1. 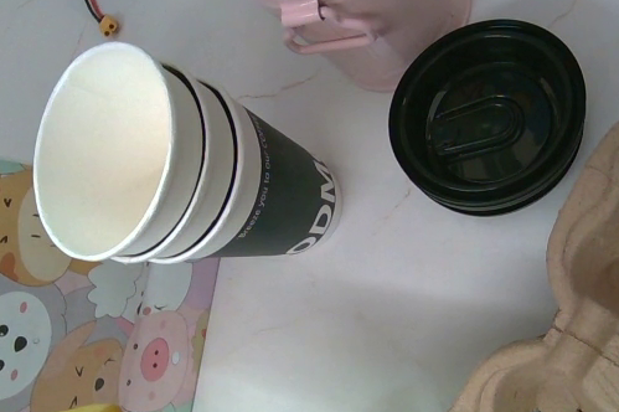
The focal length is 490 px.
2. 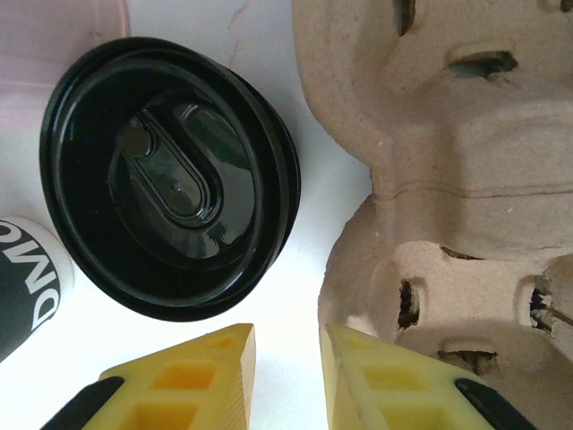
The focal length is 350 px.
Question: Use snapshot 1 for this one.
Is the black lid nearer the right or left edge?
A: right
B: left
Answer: A

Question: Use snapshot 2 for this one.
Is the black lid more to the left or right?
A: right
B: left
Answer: B

